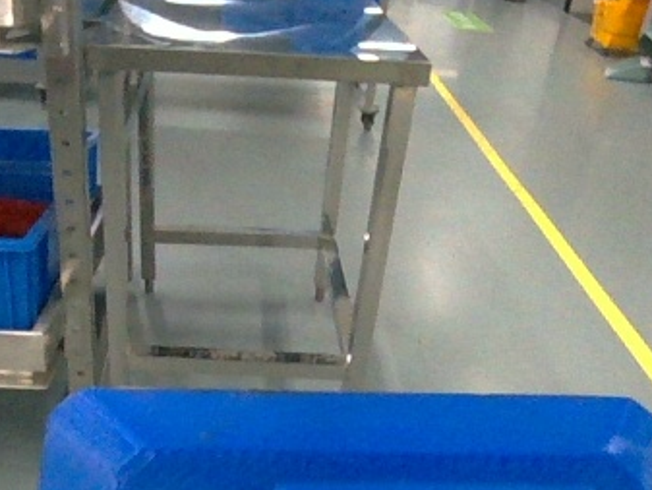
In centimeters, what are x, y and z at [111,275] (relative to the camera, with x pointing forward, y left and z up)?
(140.1, 39.3, -5.7)

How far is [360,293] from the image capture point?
147.8 cm

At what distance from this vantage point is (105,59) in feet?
3.98

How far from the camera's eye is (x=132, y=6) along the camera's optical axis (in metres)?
1.53

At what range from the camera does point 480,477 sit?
6.9 cm

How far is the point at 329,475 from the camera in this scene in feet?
0.22

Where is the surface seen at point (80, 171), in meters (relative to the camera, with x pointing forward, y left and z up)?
(1.225, 0.391, 0.117)

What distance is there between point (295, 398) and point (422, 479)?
1.4cm

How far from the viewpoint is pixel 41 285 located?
1302 millimetres

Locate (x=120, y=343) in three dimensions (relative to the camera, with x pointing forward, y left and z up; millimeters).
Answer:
(1469, 395, -191)

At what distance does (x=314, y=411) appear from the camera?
0.234 ft

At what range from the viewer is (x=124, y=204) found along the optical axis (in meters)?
1.36

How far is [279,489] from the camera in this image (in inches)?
2.51
